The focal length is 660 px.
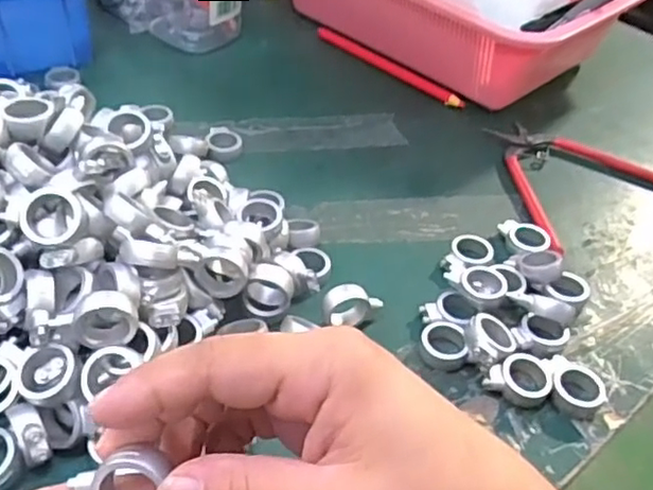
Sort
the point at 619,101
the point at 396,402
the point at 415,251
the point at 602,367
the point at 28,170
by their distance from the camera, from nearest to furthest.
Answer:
the point at 396,402
the point at 28,170
the point at 602,367
the point at 415,251
the point at 619,101

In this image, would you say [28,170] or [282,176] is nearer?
[28,170]

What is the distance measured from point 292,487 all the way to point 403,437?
3.5 centimetres

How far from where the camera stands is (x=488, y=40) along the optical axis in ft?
1.578

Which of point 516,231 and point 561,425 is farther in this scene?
point 516,231

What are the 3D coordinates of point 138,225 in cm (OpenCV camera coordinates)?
(-8.4, -0.9, 29.4)

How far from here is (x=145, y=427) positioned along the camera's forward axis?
0.207 m

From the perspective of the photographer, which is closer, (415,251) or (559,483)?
(559,483)

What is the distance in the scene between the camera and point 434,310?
0.354 m

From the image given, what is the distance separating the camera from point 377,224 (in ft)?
1.371

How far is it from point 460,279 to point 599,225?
0.138 metres

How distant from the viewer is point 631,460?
43.24 inches

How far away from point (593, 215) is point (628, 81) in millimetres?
219

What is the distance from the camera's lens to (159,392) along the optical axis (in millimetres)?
190

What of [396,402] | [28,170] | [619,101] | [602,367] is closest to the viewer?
[396,402]

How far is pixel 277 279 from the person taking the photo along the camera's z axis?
1.102ft

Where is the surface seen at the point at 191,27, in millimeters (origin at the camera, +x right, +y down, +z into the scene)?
(-121, -195, 585)

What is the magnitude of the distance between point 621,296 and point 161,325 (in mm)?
266

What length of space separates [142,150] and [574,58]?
0.390 metres

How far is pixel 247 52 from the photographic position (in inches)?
22.73

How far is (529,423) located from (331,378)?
0.548 feet

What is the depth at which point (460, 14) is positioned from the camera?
0.482 meters

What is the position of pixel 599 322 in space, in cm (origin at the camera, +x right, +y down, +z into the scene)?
(15.3, 4.4, 36.8)
